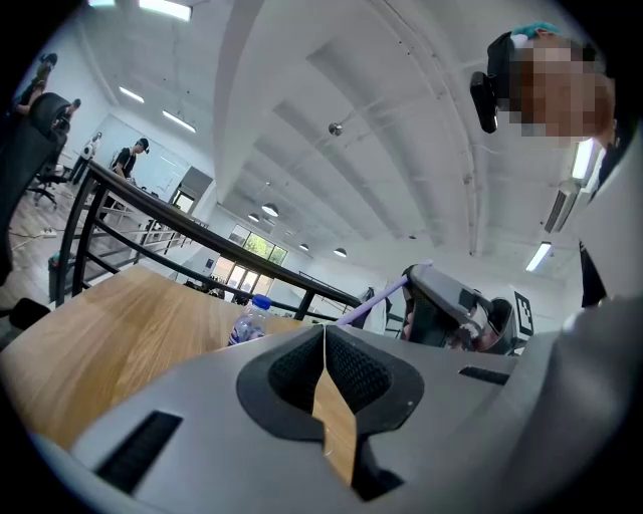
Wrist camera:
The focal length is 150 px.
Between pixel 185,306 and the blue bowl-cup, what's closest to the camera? Not in frame
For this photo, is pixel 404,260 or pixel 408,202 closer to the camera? Pixel 408,202
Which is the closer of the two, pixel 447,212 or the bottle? The bottle
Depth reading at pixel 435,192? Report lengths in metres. Around 2.9 m
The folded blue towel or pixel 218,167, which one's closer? Not visible
